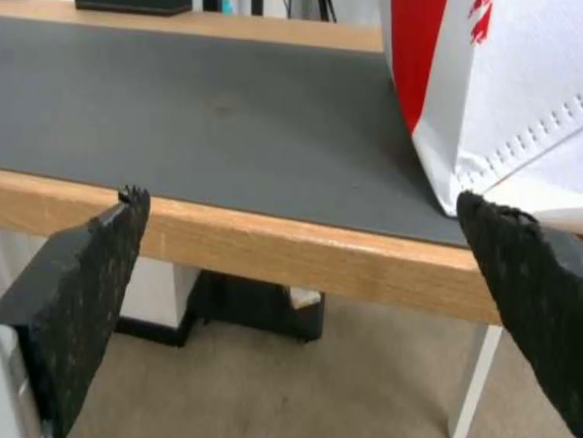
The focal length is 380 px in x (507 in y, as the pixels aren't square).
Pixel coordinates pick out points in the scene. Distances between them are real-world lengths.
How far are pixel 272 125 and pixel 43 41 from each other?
390 millimetres

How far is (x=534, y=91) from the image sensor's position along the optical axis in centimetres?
18.7

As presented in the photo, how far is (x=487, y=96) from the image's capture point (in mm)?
193

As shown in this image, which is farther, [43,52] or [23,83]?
[43,52]

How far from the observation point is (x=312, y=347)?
1.250 meters

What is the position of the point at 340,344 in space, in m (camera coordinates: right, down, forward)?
(0.164, 0.312, 1.273)

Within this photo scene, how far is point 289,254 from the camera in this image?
218mm

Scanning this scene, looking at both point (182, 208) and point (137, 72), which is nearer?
point (182, 208)

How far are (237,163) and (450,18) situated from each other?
0.491 ft

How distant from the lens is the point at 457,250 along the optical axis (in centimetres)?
21.0

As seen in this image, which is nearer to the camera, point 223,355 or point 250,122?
point 250,122

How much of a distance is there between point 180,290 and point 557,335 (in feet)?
3.880

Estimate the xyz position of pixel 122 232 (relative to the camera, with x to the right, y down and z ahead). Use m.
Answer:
(-0.050, 0.003, 0.111)

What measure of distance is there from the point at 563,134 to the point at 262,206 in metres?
0.160

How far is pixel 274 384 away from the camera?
1132 mm

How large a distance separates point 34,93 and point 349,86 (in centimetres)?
32.4

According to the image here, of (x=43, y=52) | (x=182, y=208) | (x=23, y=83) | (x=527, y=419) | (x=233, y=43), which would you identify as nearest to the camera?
(x=182, y=208)

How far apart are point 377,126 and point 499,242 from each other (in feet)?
0.784

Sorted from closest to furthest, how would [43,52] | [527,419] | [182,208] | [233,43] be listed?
[182,208]
[43,52]
[233,43]
[527,419]

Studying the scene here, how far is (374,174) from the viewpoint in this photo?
0.880 feet

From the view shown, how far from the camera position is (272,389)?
1.118 metres

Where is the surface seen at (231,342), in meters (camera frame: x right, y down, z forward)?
(-0.197, 0.303, 1.236)

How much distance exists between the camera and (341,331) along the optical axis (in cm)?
131.4
